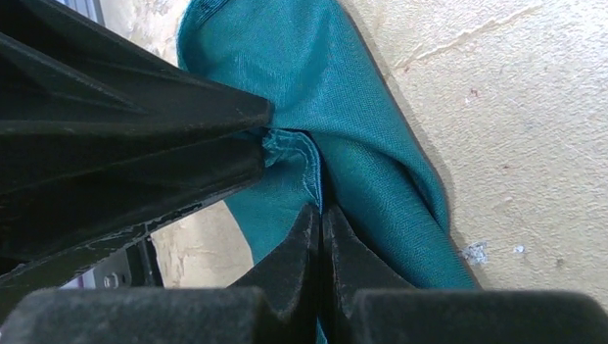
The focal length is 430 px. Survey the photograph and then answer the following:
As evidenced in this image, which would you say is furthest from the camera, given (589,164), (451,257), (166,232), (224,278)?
(166,232)

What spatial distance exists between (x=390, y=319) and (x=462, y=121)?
94mm

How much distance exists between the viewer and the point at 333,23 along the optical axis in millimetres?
137

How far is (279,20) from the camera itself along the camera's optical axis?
0.143m

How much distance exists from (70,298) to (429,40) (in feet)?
0.372

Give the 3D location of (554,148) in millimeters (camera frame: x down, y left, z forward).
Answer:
(-6, -59, 96)

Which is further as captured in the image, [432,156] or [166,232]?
[166,232]

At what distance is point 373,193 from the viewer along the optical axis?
12.2cm

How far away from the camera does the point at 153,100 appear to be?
11.7 centimetres

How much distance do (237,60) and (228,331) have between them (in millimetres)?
134

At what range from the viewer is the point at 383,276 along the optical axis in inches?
3.30

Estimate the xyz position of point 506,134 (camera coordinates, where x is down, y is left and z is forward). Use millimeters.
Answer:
(-9, -52, 105)

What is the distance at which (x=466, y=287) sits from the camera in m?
0.111

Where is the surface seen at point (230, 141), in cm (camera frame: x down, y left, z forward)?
(-1.0, 2.4, 14.4)

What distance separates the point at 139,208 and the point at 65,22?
5.6 cm

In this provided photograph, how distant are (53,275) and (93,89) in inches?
1.89

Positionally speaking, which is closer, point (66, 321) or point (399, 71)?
point (66, 321)

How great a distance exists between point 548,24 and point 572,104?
0.78 inches

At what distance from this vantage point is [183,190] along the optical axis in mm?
127

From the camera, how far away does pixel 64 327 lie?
0.033 meters

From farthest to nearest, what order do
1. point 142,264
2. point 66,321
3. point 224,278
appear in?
point 142,264, point 224,278, point 66,321

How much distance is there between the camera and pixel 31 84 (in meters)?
0.108

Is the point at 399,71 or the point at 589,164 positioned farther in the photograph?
the point at 399,71
